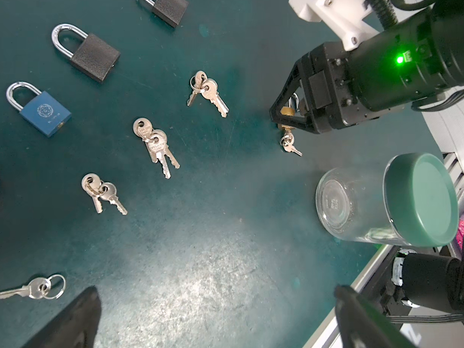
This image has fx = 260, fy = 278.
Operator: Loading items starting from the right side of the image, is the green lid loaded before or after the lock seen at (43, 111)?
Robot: Before
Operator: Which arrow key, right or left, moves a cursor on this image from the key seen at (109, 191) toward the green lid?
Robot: Right
